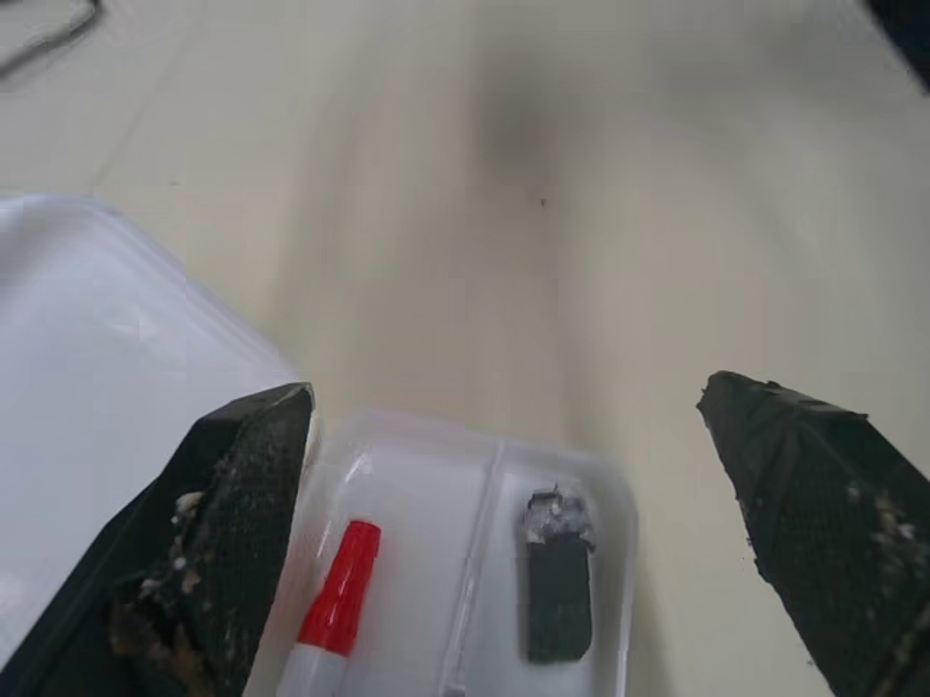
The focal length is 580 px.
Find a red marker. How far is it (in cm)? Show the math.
Position in the image: (314, 668)
Edges: (312, 605), (357, 621)
Apparent size = sqrt((357 - 312)^2 + (621 - 605)^2) = 48 px
Actual size ≈ 1.3 cm
Distance = focal length * actual size / apparent size = 580 * 1.3 / 48 = 15.7 cm
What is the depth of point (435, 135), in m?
0.28
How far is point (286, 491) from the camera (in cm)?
8.7
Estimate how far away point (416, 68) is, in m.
0.32
